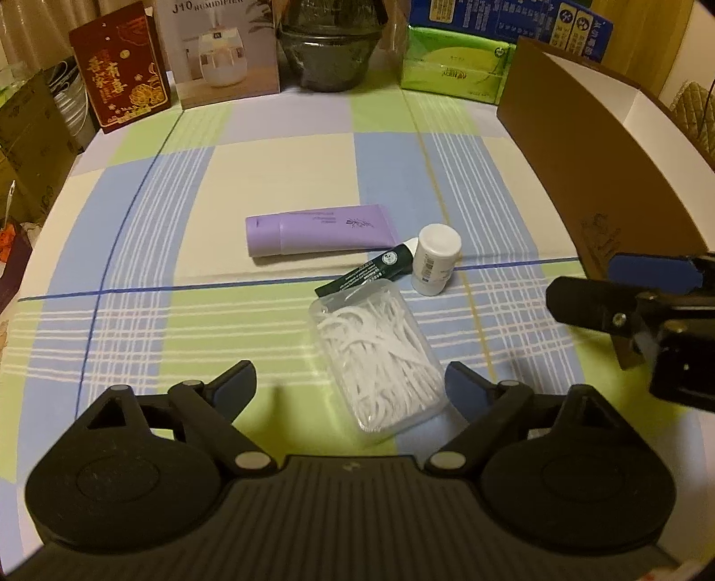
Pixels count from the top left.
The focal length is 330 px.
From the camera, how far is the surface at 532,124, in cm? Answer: 28.9 centimeters.
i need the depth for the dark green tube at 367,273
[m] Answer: 0.223 meters.
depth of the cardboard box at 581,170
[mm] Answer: 229 millimeters.
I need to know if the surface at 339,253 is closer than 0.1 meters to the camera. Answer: No.
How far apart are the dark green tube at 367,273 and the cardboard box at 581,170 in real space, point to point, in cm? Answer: 21.1 centimeters.
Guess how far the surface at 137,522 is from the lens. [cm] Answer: 3.7 centimeters.
